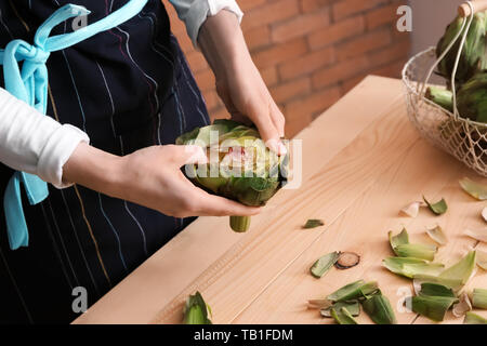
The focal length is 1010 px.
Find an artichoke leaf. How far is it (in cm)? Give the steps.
Pixel: (411, 266)
Edge pixels: (382, 264), (443, 268)
Size in pixels = sqrt((443 - 382)^2 + (268 - 264)^2) = 61 px
True size ≈ 6.5 cm
Distance from the camera = focal length * true size / size in pixels = 1010 * 6.5 / 61 = 107.6 cm
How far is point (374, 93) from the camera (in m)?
1.45
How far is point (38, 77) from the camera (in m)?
1.14
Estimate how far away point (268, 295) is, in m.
1.08
